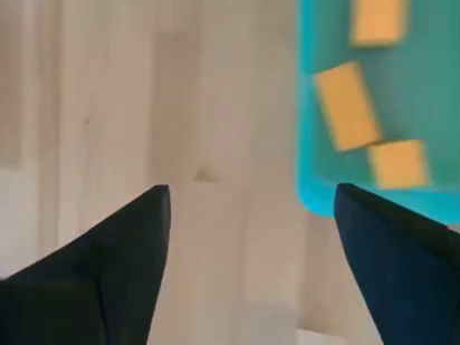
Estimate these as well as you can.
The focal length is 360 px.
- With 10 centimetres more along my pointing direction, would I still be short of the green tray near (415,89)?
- Yes
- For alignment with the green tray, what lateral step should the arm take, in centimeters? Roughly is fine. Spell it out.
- Fourteen centimetres right
